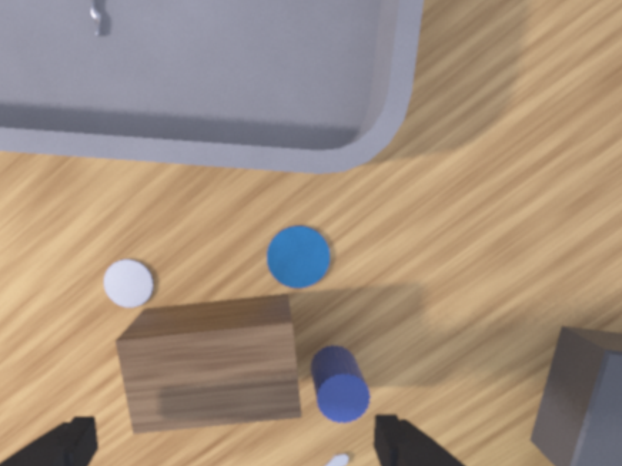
Only counting the approach direction, the block @ (210, 364) is forward of the fingertip plane by 1.8 cm.
Relative to my fingers, the coin @ (129, 282) is on my left.
Getting the TCP in line with the spot at pixel (16, 99) takes 8.0 cm to the left and 9.9 cm up.
Measured at the fingertips, my distance to the coin @ (298, 257) is 7.3 cm.
